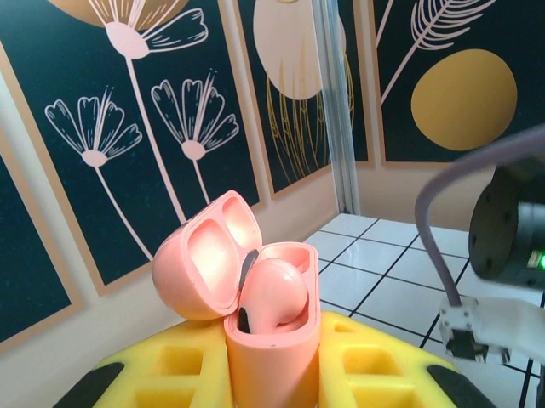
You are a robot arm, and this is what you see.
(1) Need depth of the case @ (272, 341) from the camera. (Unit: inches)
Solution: Approximately 2.6 inches.
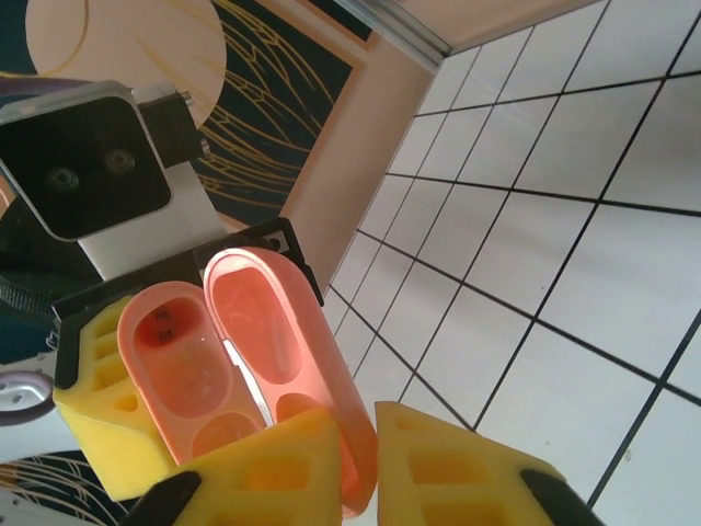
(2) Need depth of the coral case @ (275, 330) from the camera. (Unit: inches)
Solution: Approximately 3.5 inches.
